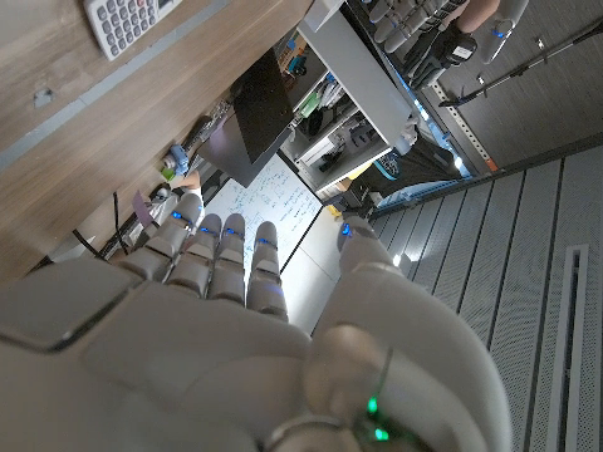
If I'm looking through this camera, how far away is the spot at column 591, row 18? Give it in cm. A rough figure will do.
140 centimeters
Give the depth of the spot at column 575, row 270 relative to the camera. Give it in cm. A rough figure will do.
140 centimeters
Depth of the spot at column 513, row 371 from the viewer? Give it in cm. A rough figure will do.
130 centimeters
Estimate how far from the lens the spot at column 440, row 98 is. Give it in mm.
1968 millimeters
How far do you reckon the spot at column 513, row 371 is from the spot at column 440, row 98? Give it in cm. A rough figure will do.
155 centimeters
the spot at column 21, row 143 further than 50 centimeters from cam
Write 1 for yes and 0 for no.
0
